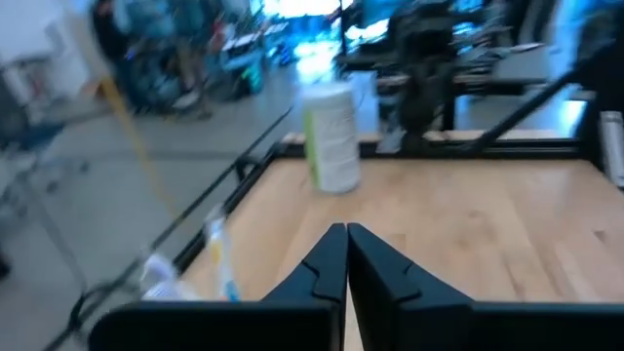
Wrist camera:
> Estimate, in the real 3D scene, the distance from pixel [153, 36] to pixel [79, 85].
About 1.74 m, straight-line.
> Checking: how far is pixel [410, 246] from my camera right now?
Close to 0.50 m.
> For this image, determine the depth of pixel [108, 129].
Roughly 4.35 m.
